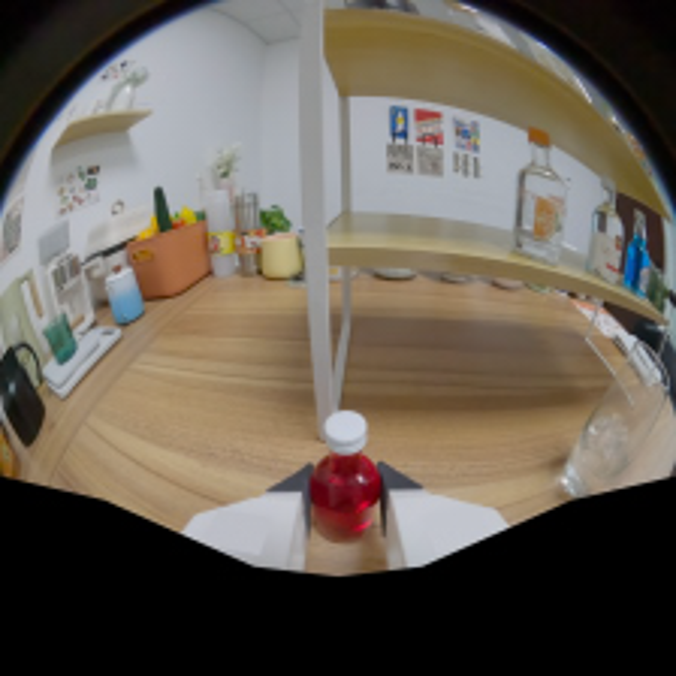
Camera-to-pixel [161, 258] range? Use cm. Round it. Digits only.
44

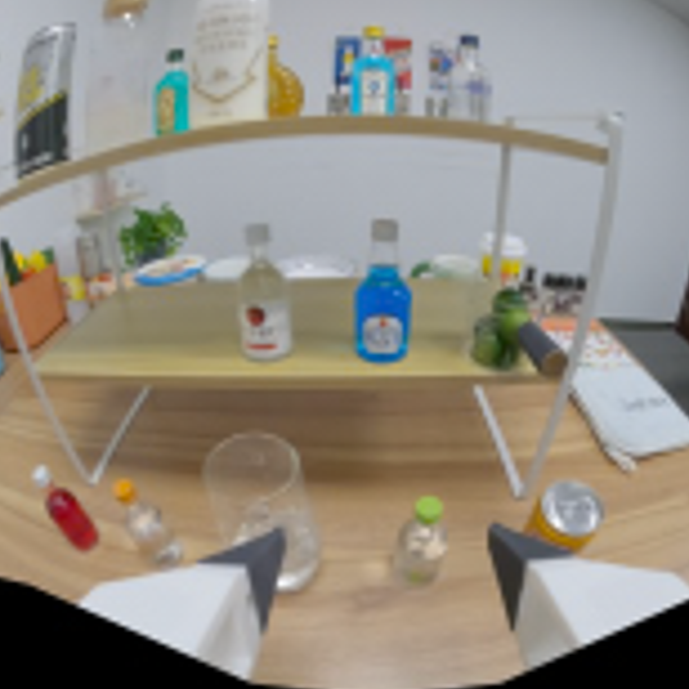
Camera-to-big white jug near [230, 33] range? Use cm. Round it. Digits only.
17

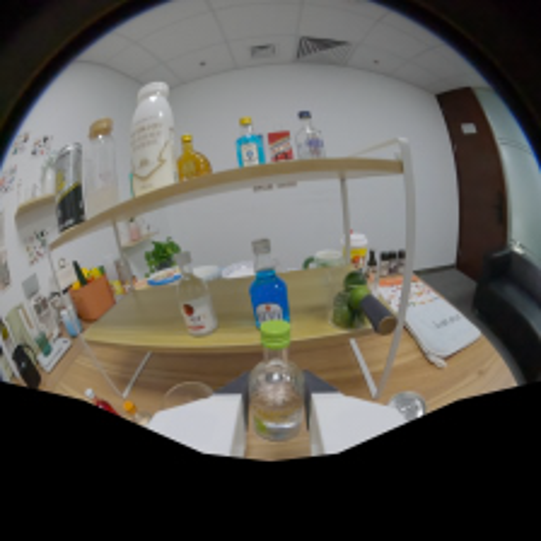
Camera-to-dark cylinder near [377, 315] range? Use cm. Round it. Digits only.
15

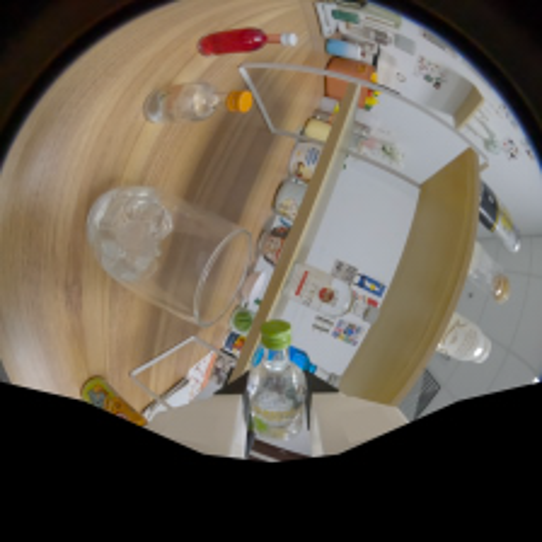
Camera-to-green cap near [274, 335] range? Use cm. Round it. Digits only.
10

